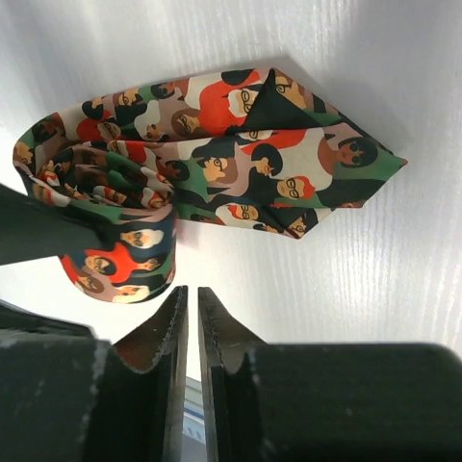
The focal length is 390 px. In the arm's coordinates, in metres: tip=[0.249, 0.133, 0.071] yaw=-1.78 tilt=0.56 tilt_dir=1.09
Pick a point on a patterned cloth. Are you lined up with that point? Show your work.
Patterned cloth: at (235, 148)
Going straight down, the gripper lands at: (255, 188)
Offset right in the image: about -0.012 m
Offset up in the image: about 0.020 m
Image right, in the arm's axes = (cos(yaw), sin(yaw)) = (cos(-1.78), sin(-1.78)) = (-0.208, -0.978)
Image up, in the arm's axes = (-sin(yaw), cos(yaw)) = (0.978, -0.208)
Move = offset right * image right + offset up * image up = -0.012 * (-0.208, -0.978) + 0.020 * (0.978, -0.208) = (0.022, 0.008) m
New position = tip + move = (0.249, 0.133) + (0.022, 0.008) = (0.271, 0.141) m
Distance to move = sqrt(0.022^2 + 0.008^2) = 0.023 m
Lined up (within 0.02 m)? 0.023 >= 0.02, so no
